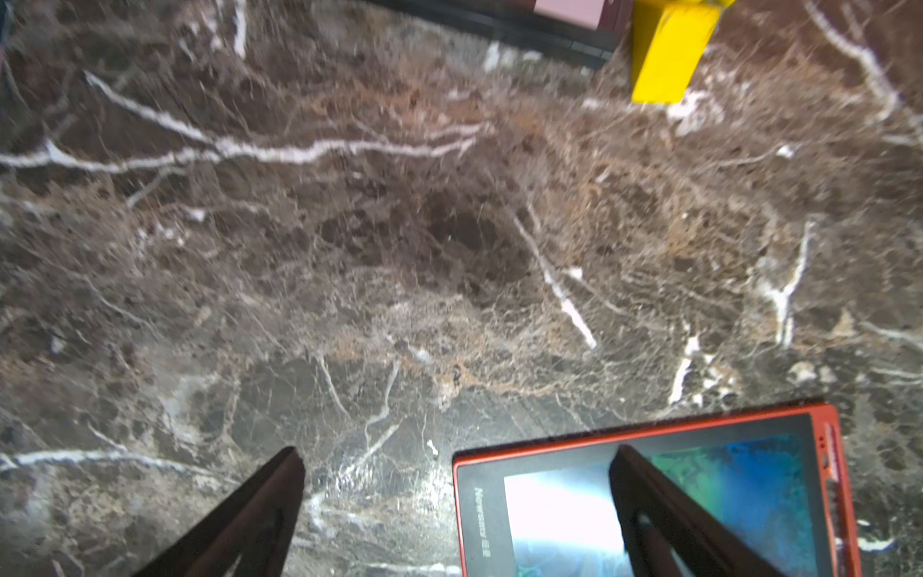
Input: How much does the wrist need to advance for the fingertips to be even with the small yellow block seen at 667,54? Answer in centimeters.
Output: 14.1 centimetres.
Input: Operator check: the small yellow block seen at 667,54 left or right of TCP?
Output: Right.
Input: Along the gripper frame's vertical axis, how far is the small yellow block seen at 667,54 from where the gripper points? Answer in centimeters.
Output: 11.1 centimetres up.
